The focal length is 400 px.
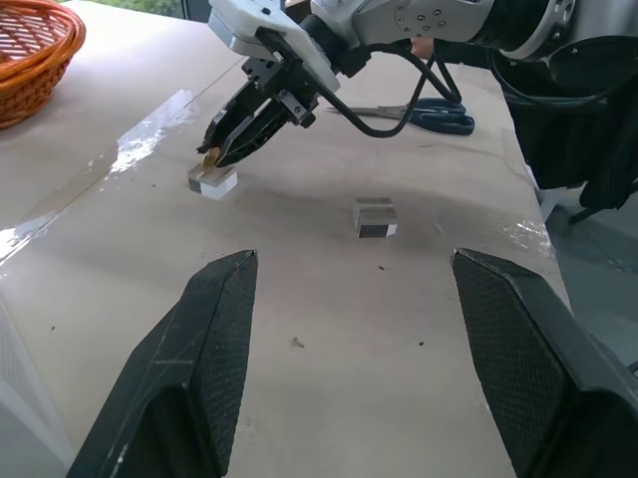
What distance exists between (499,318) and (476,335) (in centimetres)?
1.4

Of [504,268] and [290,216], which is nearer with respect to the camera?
[504,268]

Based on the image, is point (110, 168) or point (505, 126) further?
point (505, 126)

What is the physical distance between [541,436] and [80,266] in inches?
10.74

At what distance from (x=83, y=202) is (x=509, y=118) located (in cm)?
47.3

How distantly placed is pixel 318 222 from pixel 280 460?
0.571 feet

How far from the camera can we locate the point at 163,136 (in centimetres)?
38.9

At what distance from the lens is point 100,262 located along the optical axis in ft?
0.854

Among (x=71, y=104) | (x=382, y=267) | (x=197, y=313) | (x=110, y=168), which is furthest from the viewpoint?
(x=71, y=104)

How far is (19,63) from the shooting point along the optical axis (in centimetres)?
32.9

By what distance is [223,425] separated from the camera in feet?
0.226

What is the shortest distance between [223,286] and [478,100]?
53.7 centimetres

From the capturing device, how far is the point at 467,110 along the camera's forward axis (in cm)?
49.2

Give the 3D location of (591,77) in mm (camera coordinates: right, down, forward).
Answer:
(200, -119, 286)

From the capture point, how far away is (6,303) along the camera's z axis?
0.230 meters

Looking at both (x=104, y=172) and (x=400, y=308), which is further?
(x=104, y=172)

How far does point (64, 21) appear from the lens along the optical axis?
1.389 feet

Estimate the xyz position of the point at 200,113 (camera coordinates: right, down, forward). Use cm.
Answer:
(-13.0, -13.9, 43.2)

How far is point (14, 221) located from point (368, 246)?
0.258 metres

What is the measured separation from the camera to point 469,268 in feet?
0.314

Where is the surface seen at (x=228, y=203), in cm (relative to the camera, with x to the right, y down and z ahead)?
(-7.3, -2.9, 31.7)

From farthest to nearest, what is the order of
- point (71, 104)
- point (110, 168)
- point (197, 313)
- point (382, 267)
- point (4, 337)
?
point (71, 104), point (110, 168), point (382, 267), point (4, 337), point (197, 313)

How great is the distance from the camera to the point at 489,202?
13.63 inches
